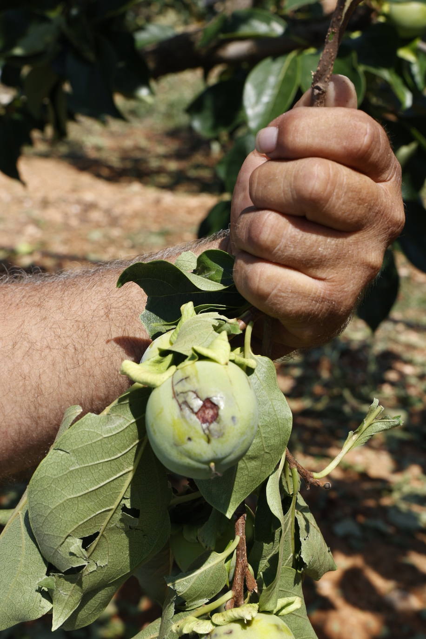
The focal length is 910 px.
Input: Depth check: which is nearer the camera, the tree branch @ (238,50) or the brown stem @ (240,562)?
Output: The brown stem
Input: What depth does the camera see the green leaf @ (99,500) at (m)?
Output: ~0.382 m
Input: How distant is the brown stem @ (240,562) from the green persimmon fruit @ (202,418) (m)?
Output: ~0.083 m
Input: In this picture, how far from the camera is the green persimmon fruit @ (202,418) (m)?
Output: ~0.333 m
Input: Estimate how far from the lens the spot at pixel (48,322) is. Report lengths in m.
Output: ~0.526 m
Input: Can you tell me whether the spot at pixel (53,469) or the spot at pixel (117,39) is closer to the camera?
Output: The spot at pixel (53,469)
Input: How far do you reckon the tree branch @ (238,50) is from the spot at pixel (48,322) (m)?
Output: ~0.385 m
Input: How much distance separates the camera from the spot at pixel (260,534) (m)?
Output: ~0.400 m
